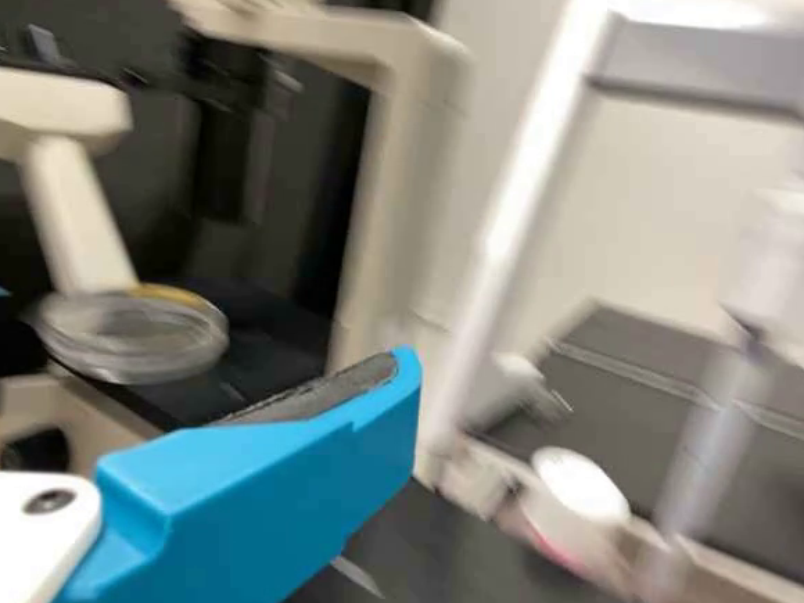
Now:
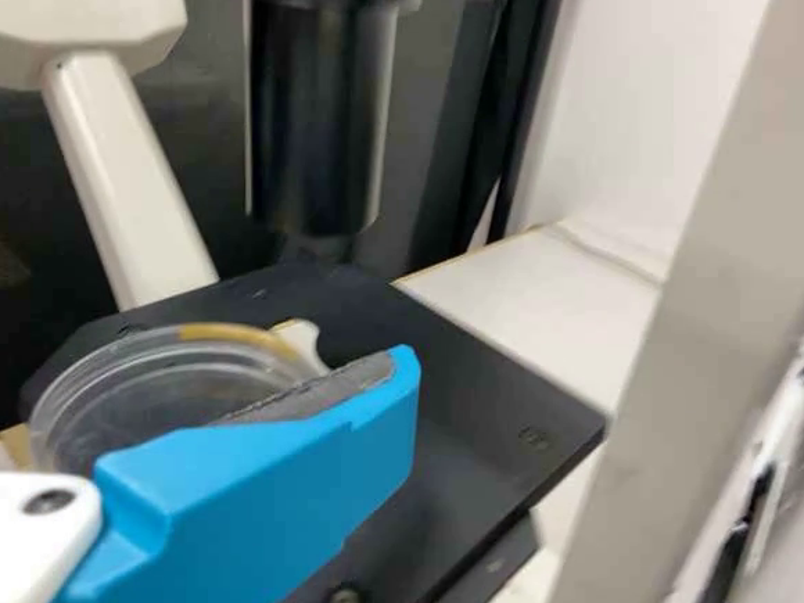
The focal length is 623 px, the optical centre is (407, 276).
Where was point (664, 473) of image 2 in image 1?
[364, 283]
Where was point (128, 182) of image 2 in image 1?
[79, 217]
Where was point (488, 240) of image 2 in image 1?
hidden
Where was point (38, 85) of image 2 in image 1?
[16, 156]
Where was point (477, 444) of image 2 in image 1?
[305, 351]
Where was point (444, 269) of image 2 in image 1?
hidden
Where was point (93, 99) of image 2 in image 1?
[59, 165]
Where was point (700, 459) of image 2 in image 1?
[375, 271]
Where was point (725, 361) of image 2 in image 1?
[377, 226]
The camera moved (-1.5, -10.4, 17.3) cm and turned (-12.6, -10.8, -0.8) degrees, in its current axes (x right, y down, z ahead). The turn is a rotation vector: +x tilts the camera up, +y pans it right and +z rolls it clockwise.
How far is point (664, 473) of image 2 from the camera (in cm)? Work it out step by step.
Same point in image 1: (364, 283)
Lens distortion: small
With the camera's turn undone = (364, 283) rotated by (12.6, 10.8, 0.8) degrees = (484, 144)
Parallax in y = 144 - 473 = -329 px
Pixels from centre = 144 - 276 = -132 px
Depth = (focal length × move down - pixels from centre × move ahead) / parallax = (623 × (-10.4) - (-132) × 17.3) / (-329) = (-6479.2 - (-2283.6)) / (-329) = -4195.6 / (-329) = 12.8 cm
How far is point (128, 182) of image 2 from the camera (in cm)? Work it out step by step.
Same point in image 1: (79, 217)
Lens distortion: small
With the camera's turn undone = (79, 217) rotated by (12.6, 10.8, 0.8) degrees = (208, 80)
Parallax in y = 80 - 182 = -102 px
Pixels from centre = 80 - 276 = -196 px
Depth = (focal length × move down - pixels from centre × move ahead) / parallax = (623 × (-10.4) - (-196) × 17.3) / (-102) = (-6479.2 - (-3390.8)) / (-102) = -3088.4 / (-102) = 30.3 cm
